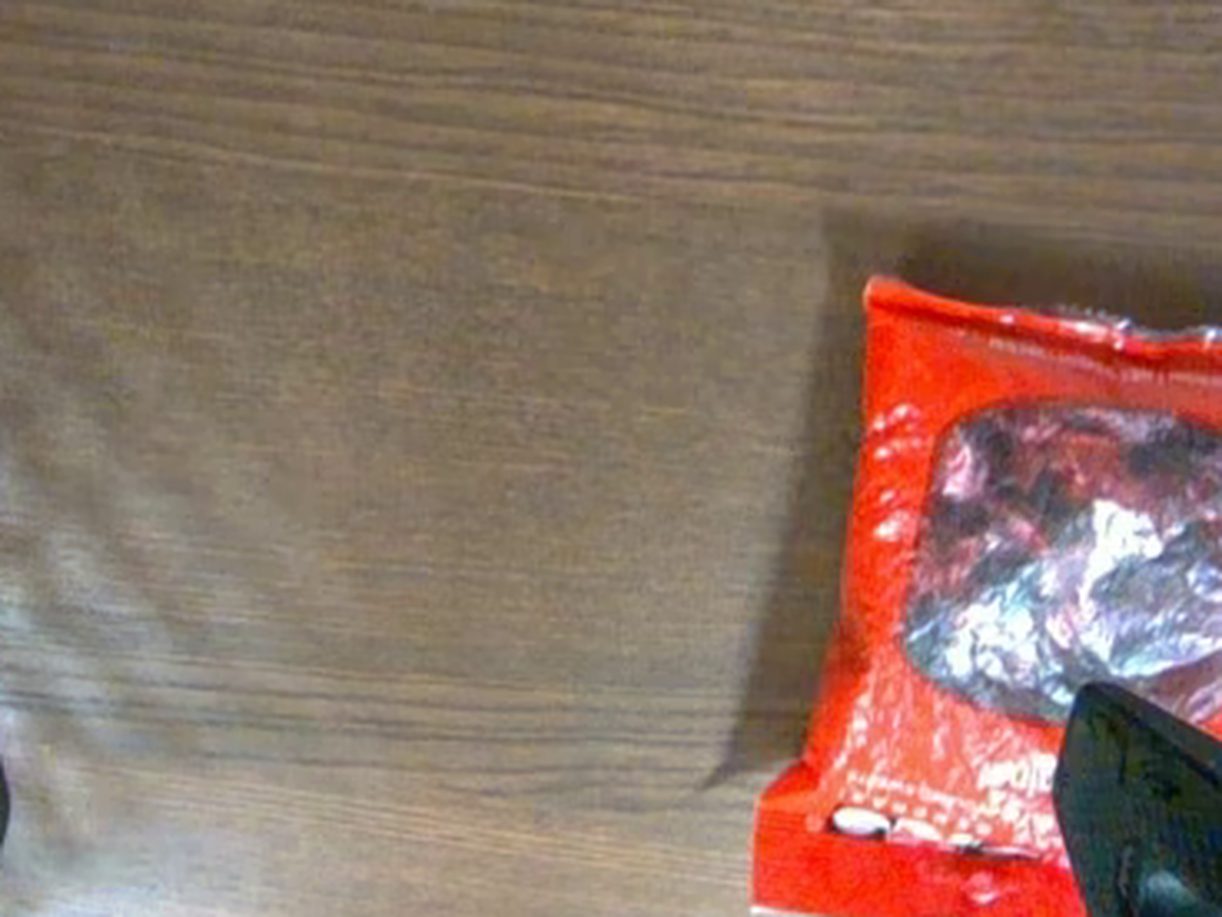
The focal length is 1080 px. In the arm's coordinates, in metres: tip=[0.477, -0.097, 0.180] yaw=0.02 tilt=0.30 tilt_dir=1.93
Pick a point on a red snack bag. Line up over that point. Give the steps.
Red snack bag: pixel (1090, 453)
Where the gripper would land: (611, 376)
Gap right in the image ≈ 0.110 m
Gap up in the image ≈ -0.009 m
Image right, in the arm's axes = (cos(yaw), sin(yaw)) = (cos(0.02), sin(0.02)) = (1.000, 0.020)
Image up, in the arm's axes = (-sin(yaw), cos(yaw)) = (-0.020, 1.000)
Move = gap right * image right + gap up * image up = 0.110 * (1.000, 0.020) + (-0.009) * (-0.020, 1.000) = (0.110, -0.007) m
New position = tip + move = (0.477, -0.097) + (0.110, -0.007) = (0.587, -0.104) m
Length of the move = sqrt(0.110^2 + (-0.007)^2) = 0.110 m
Lined up already (within 0.02 m)? 0.110 >= 0.02, so no
